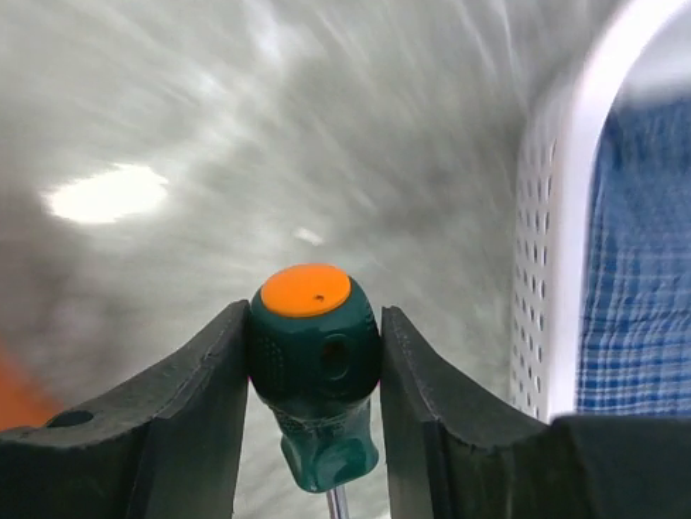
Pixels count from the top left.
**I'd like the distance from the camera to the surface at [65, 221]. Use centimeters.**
Approx. 21.8 cm.

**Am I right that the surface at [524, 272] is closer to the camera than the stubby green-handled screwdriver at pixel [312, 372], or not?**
No.

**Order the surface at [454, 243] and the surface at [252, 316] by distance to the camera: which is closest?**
The surface at [252, 316].

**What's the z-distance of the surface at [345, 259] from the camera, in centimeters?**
Approx. 23.5 cm.

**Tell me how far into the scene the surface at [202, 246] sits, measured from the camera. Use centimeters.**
Approx. 22.7 cm.

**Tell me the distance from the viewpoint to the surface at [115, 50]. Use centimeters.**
Approx. 20.7 cm.

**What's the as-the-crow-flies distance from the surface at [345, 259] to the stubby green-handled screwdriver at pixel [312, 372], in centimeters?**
Approx. 11.2 cm.

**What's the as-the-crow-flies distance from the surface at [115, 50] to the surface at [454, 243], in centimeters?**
Approx. 15.6 cm.

